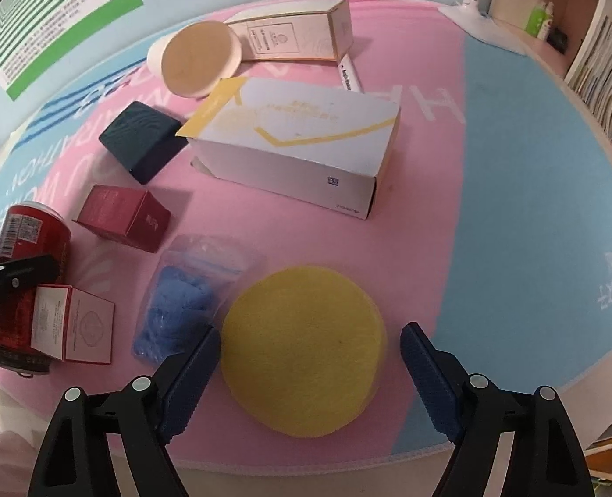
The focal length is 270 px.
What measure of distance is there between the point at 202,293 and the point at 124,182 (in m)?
0.127

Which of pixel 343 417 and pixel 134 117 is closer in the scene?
pixel 343 417

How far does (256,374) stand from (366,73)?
231mm

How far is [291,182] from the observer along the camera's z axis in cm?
13.2

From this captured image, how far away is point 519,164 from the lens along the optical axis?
14.6 centimetres

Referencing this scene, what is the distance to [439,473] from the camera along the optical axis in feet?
0.281

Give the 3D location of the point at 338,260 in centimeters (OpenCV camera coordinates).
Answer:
(1.6, 0.6, 13.1)

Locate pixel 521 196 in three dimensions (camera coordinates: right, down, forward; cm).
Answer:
(14.6, -3.7, 13.7)

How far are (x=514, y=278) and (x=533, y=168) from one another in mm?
102

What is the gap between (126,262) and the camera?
141mm

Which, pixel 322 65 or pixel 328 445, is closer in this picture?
pixel 328 445

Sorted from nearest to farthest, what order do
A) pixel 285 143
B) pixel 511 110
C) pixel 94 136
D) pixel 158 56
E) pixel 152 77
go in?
1. pixel 285 143
2. pixel 158 56
3. pixel 511 110
4. pixel 94 136
5. pixel 152 77

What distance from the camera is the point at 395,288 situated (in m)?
0.123

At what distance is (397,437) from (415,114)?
0.201 meters

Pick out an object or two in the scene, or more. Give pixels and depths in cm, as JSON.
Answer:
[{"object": "yellow round disc", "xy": [303, 349], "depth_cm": 10.5}, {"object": "cream box", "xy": [294, 30], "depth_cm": 16.2}]

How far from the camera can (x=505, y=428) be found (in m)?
0.050

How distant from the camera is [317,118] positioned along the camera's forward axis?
123 millimetres

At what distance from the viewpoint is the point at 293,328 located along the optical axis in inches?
4.28
